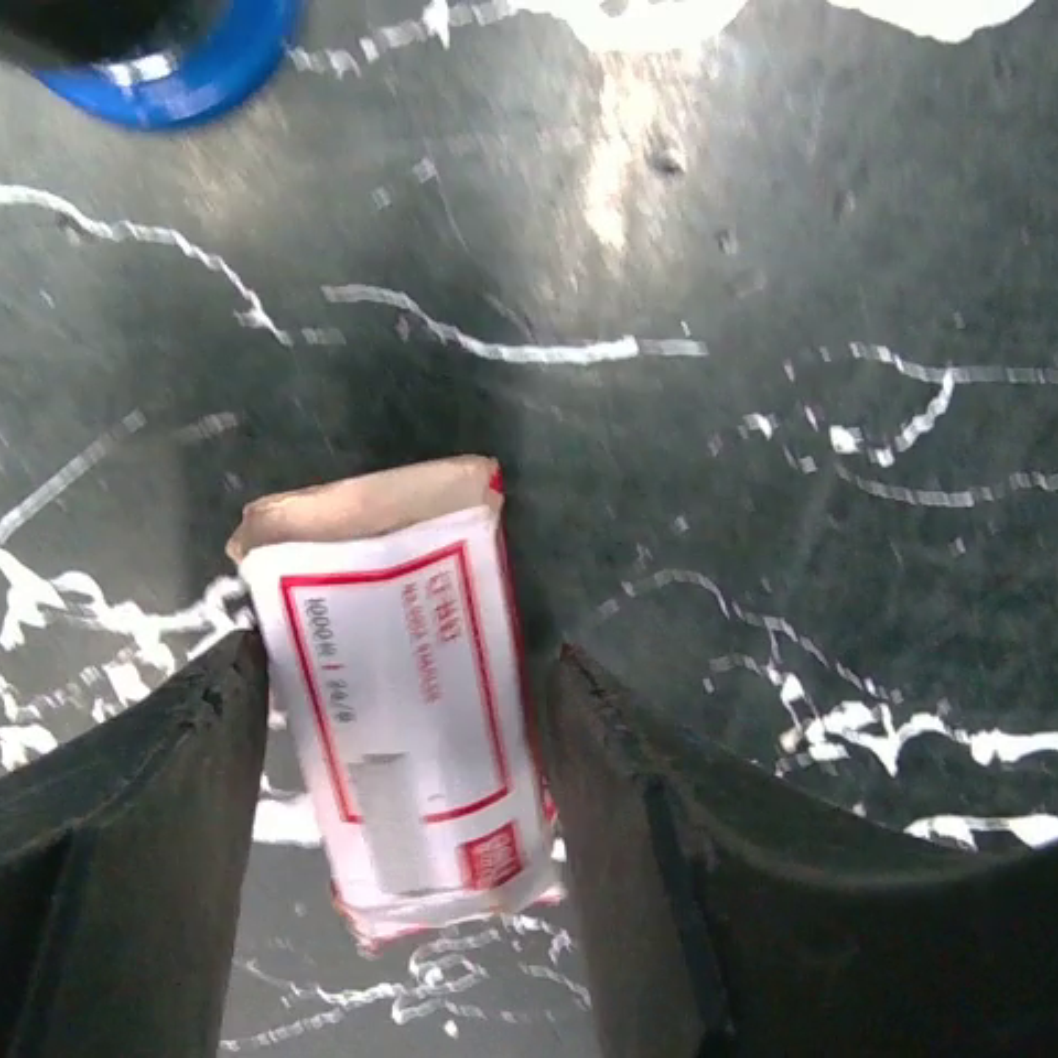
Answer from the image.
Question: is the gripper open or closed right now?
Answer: open

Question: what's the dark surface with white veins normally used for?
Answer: putting things on

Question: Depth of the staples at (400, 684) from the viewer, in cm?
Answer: 12.8 cm

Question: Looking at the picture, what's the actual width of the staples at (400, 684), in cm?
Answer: 3.3 cm

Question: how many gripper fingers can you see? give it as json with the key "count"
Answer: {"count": 2}

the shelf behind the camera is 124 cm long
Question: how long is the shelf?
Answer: 124 cm

